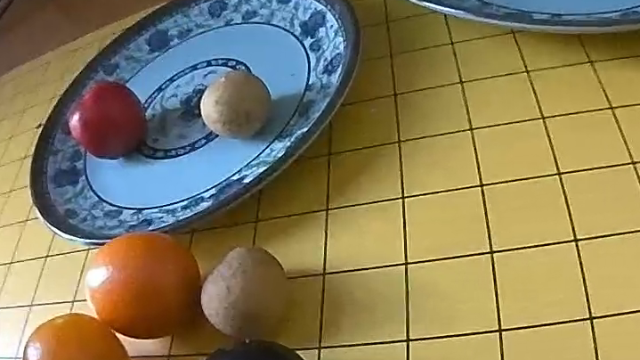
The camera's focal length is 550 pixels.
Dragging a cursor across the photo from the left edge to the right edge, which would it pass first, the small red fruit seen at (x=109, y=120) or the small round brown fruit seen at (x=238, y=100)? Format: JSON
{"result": "the small red fruit"}
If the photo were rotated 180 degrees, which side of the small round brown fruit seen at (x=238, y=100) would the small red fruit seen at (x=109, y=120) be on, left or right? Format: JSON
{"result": "right"}
